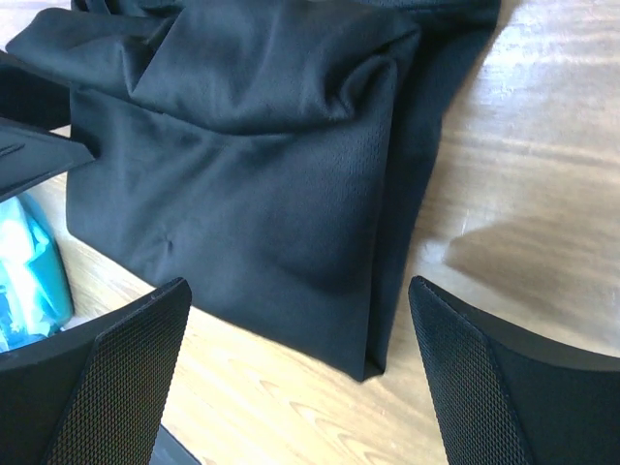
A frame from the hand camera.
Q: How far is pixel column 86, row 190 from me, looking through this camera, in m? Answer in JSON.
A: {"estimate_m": 0.249}
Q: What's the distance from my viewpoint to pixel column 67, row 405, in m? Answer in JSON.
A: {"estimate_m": 0.075}
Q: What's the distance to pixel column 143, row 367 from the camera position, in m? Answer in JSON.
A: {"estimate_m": 0.108}
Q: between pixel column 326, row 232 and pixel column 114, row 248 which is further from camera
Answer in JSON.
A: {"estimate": "pixel column 114, row 248"}
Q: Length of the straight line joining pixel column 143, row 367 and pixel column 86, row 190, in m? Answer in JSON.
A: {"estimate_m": 0.186}
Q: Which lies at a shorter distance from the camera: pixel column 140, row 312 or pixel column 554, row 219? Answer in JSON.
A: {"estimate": "pixel column 140, row 312"}
